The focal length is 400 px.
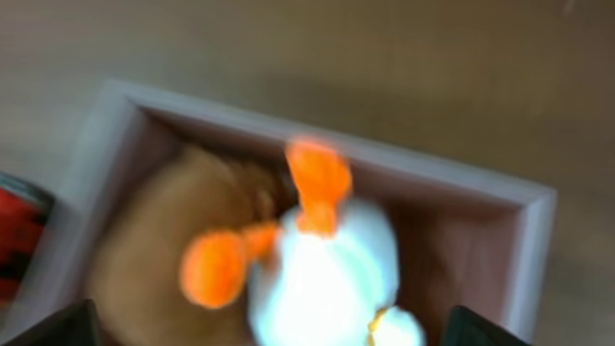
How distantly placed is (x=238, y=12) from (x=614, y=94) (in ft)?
0.86

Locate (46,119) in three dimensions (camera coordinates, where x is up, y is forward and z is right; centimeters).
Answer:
(4.3, 30.8, -21.1)

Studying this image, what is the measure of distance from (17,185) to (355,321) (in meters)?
0.25

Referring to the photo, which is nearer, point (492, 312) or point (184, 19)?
point (492, 312)

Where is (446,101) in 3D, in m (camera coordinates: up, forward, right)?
(0.047, 0.274, 0.092)

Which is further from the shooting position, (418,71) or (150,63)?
(150,63)

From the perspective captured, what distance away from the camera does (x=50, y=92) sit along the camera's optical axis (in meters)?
0.31

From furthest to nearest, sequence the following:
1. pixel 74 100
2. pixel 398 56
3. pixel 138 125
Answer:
pixel 74 100
pixel 398 56
pixel 138 125

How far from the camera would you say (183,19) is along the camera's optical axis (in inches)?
12.50

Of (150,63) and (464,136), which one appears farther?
(150,63)

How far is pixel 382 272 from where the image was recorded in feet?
0.58

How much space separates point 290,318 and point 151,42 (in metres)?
0.25

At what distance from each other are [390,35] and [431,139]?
8.3cm

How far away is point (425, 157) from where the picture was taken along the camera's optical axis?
265mm

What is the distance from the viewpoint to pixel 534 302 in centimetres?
23.6

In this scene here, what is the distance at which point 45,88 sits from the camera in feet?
1.04

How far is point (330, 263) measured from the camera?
174mm

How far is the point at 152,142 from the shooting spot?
21.3 cm

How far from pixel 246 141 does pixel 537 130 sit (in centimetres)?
18.6

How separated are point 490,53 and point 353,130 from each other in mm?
106

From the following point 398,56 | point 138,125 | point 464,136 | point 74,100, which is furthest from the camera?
point 74,100

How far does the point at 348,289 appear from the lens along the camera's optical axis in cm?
17.2

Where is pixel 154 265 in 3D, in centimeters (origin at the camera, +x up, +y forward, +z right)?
(-4.2, 17.7, -6.9)
